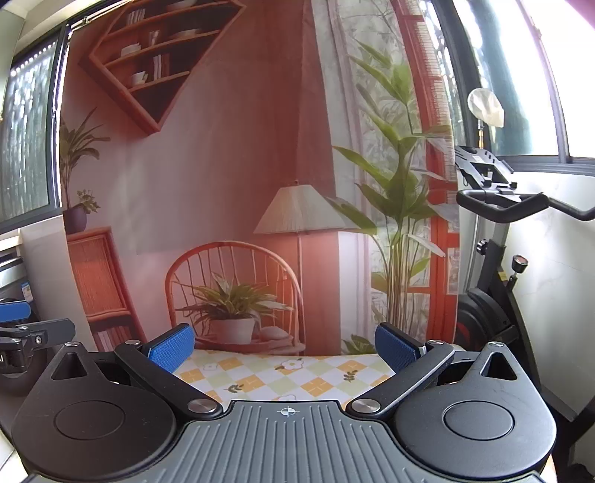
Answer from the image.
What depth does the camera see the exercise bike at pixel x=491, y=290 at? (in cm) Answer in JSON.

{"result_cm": 70.6}

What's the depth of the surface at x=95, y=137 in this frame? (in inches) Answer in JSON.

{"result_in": 25.2}

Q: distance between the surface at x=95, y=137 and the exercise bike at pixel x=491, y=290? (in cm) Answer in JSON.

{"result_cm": 132.6}

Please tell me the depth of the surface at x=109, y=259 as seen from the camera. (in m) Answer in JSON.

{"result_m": 0.743}

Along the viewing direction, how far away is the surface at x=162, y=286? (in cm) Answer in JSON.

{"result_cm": 78.1}

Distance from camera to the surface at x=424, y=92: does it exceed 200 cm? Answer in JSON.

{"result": false}

